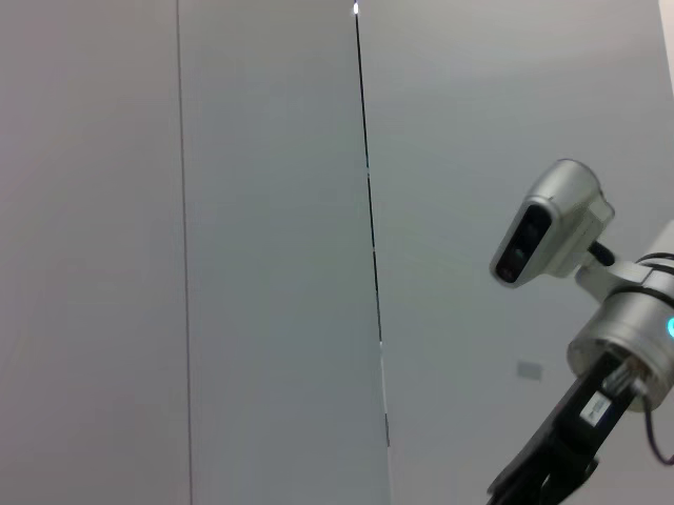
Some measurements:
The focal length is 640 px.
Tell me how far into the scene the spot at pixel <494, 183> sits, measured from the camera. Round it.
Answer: Approx. 85 centimetres
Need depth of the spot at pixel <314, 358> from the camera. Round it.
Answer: Approx. 74 centimetres
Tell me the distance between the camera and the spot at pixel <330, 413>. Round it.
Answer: Approx. 76 centimetres
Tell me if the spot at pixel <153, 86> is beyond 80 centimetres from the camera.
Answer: No
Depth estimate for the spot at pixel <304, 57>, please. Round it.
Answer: Approx. 82 centimetres
